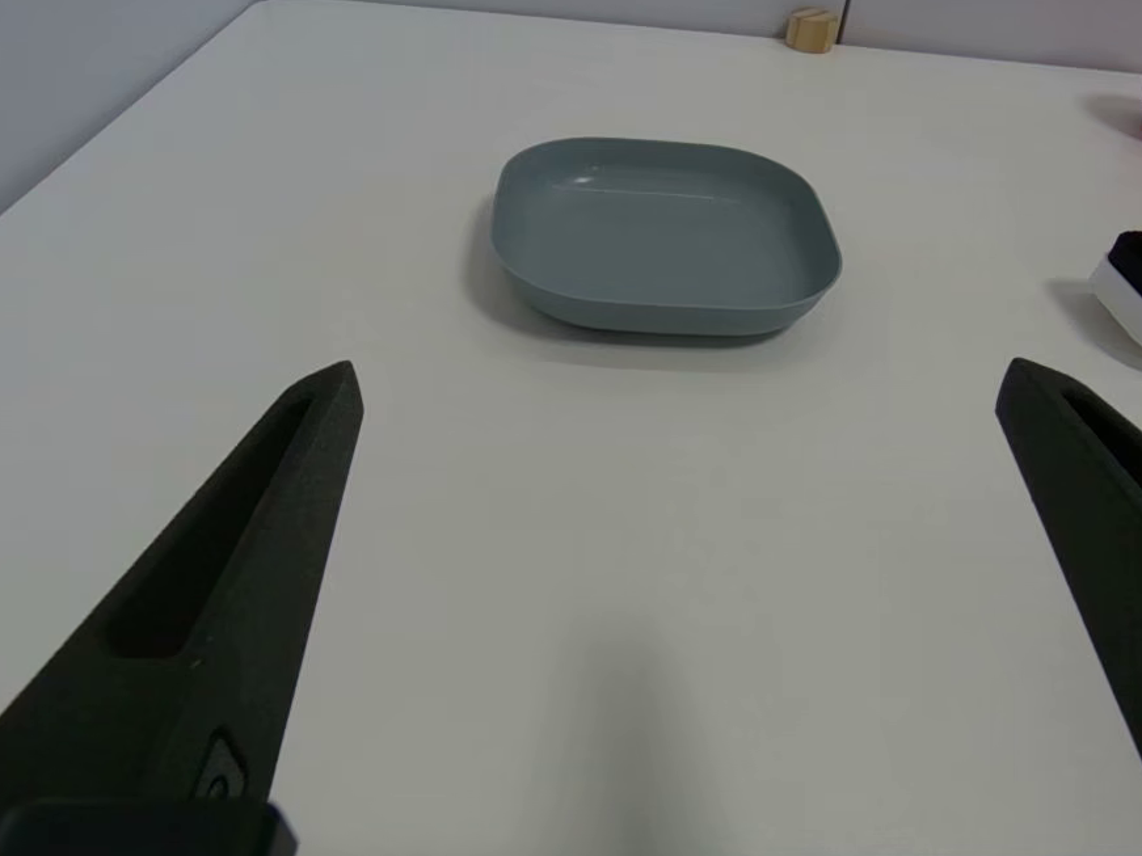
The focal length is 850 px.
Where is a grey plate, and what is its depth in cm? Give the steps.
Position in the image: (658, 235)
Opposite edges: (491, 225), (837, 249)
Span in pixels = √((837 − 491)² + (249 − 225)²) = 347 px
Real span ≈ 14.1 cm
Depth = focal length × real span ÷ span in pixels = 850 × 14.1 ÷ 347 = 34.5 cm
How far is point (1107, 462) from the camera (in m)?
0.097
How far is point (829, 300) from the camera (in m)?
0.345
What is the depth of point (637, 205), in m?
0.388
